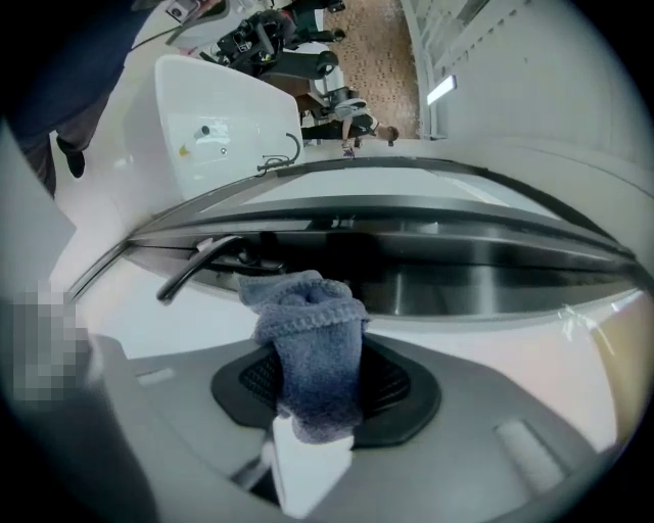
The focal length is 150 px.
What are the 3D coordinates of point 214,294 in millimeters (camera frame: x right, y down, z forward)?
(-157, 52, 182)

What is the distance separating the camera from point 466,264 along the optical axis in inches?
5.65

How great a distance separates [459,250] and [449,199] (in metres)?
0.104

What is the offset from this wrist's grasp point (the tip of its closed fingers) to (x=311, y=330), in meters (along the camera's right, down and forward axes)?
(-0.002, -0.014, -0.030)

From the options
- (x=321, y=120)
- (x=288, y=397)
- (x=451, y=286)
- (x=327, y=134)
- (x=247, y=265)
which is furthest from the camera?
(x=321, y=120)

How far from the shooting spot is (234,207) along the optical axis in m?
0.296

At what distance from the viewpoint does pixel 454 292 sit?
12.0 centimetres

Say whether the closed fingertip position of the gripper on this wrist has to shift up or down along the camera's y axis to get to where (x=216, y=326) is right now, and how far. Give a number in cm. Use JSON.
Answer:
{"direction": "down", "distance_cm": 2.5}

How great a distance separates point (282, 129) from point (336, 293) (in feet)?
5.950

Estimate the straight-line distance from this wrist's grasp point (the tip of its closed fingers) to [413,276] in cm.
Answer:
10.6

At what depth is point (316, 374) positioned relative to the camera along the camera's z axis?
0.075 meters

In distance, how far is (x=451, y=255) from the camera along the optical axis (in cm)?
14.6

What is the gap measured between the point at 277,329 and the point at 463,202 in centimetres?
28.1

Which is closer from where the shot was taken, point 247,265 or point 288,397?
point 288,397

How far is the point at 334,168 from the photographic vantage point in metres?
1.609

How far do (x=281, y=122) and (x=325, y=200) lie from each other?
5.452 feet

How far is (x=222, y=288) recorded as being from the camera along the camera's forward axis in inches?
6.94

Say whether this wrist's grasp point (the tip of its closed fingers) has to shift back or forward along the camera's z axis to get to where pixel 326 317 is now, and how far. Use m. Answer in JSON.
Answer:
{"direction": "back", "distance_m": 0.027}

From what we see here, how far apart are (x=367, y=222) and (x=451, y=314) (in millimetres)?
135

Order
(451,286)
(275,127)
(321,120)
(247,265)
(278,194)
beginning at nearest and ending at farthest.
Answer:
(451,286), (247,265), (278,194), (275,127), (321,120)

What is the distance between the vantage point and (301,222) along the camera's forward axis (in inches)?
8.13

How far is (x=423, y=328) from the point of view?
114mm

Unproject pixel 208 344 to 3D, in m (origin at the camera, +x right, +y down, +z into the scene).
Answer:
(-0.124, 0.092, 0.124)

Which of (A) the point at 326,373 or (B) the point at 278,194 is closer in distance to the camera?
(A) the point at 326,373

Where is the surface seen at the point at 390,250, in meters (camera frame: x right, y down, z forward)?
(0.071, -0.007, 0.165)

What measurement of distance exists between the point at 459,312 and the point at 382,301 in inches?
2.81

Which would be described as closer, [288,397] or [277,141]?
[288,397]
